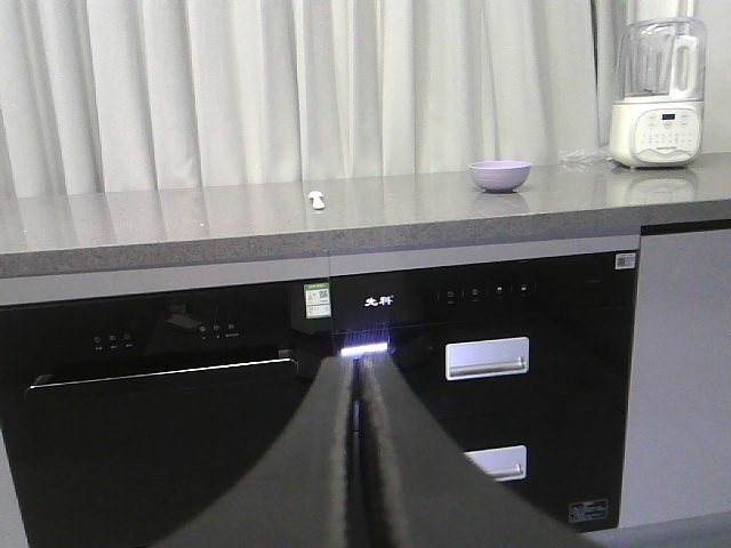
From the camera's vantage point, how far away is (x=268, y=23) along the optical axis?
57.73 inches

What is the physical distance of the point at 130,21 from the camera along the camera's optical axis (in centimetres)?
144.6

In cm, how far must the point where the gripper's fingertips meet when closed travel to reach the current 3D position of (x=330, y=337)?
92.4

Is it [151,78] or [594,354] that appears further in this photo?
[151,78]

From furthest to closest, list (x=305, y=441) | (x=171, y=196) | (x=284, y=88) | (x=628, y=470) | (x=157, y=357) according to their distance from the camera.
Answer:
(x=284, y=88) → (x=171, y=196) → (x=628, y=470) → (x=157, y=357) → (x=305, y=441)

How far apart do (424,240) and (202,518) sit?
3.098ft

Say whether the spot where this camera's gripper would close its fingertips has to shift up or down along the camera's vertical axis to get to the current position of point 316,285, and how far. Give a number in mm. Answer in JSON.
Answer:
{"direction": "down", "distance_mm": 36}

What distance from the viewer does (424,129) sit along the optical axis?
1612 mm

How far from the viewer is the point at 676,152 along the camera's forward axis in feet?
4.605

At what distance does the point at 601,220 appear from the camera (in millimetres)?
1029

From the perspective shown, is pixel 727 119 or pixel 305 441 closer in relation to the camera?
pixel 305 441

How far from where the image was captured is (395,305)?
3.397ft

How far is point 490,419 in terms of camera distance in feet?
3.684

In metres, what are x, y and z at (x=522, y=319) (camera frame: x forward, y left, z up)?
(1.076, -0.324, -0.133)

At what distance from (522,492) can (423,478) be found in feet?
4.110

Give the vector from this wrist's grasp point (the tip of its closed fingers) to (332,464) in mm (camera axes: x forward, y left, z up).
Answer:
(-44, 3, 1)

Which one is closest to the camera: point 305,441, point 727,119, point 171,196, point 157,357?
point 305,441

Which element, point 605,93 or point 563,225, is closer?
point 563,225

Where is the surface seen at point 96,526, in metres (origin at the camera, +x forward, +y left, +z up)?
(1.060, 0.478, -0.520)

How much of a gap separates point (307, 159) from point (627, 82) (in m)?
0.897

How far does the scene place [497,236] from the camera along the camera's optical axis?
101.3 cm

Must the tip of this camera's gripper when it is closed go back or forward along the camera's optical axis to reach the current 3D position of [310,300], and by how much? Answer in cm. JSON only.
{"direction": "forward", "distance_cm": 89.1}

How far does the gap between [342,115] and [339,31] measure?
219 mm

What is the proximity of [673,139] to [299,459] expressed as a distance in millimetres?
1570

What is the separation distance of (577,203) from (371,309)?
0.439m

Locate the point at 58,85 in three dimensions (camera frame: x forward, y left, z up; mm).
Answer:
(1471, 762, 427)

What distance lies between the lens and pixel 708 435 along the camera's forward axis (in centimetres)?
120.2
